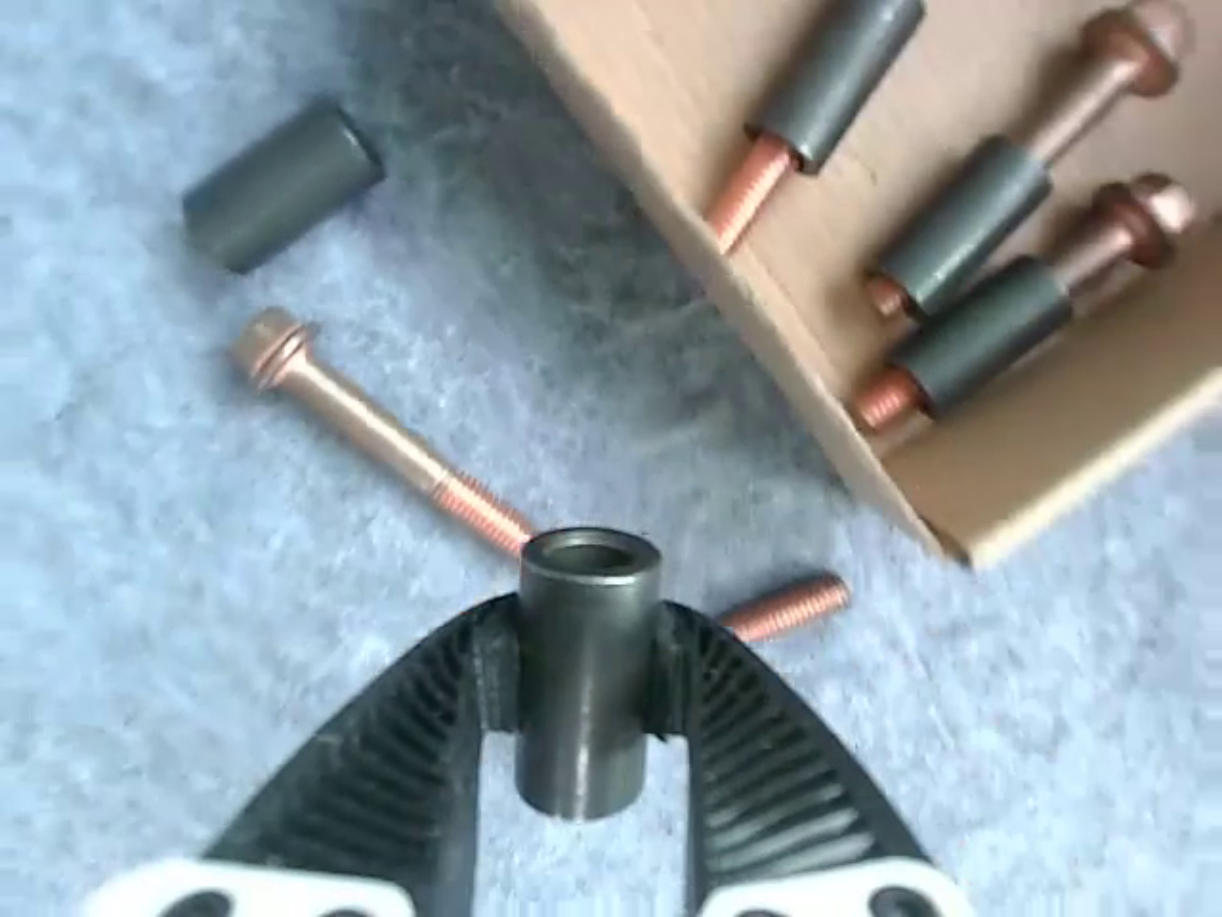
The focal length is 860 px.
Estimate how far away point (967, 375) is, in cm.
17.6
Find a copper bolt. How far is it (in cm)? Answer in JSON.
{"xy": [384, 436], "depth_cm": 17.6}
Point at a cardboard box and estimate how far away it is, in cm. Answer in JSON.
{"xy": [802, 365], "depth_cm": 13.9}
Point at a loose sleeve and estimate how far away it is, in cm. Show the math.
Pixel: (283, 186)
Opposite edges: (195, 248), (362, 131)
Size in pixels = sqrt((362 - 195)^2 + (248 - 131)^2) = 204 px
True size: about 3.8 cm
Depth = focal length * true size / size in pixels = 860 * 3.8 / 204 = 16.0 cm
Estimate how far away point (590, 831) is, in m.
0.209
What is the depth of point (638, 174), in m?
0.146
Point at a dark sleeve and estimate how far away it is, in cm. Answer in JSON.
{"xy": [589, 669], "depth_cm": 11.0}
